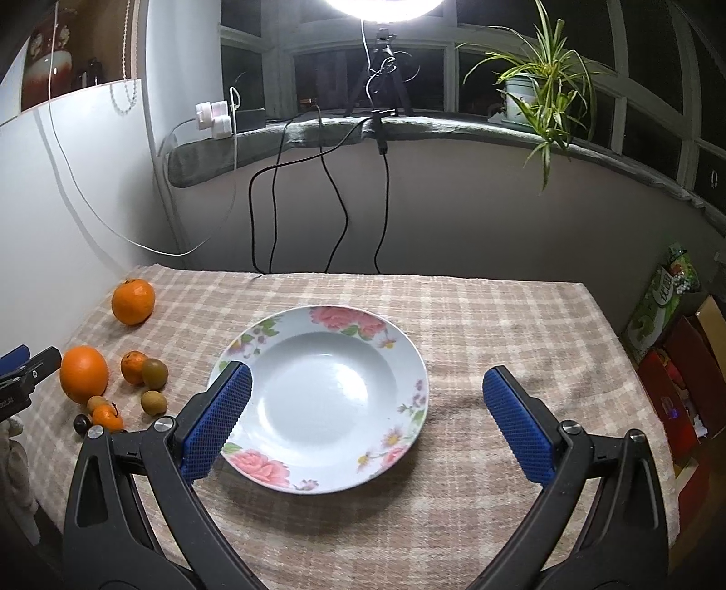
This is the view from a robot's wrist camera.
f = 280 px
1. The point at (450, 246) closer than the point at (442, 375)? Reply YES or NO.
NO
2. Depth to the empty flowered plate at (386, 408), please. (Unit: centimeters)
approximately 20.0 centimeters
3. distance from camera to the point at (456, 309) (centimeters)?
approximately 31.0 centimeters
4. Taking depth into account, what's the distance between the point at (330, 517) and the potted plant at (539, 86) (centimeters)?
approximately 52.1 centimeters
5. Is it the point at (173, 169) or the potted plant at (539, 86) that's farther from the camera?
the point at (173, 169)
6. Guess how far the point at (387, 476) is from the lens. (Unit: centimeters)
approximately 16.4 centimeters
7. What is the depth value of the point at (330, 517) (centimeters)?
approximately 13.9 centimeters
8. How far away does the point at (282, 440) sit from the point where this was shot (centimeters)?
approximately 18.7 centimeters
